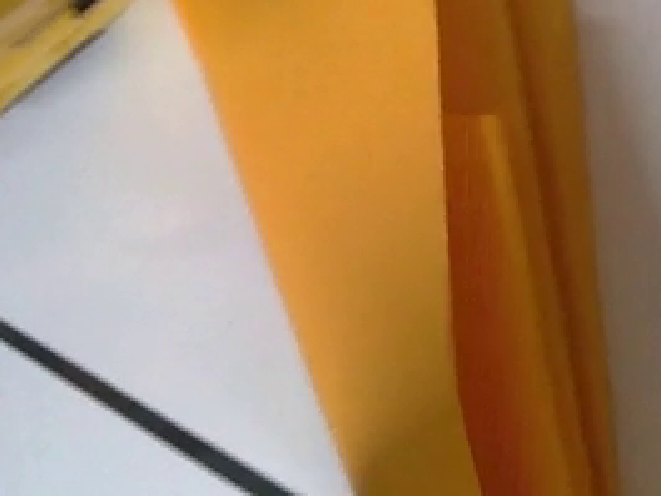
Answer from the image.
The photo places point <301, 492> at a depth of 11 centimeters.
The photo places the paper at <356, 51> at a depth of 8 centimeters.
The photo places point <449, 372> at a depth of 8 centimeters.
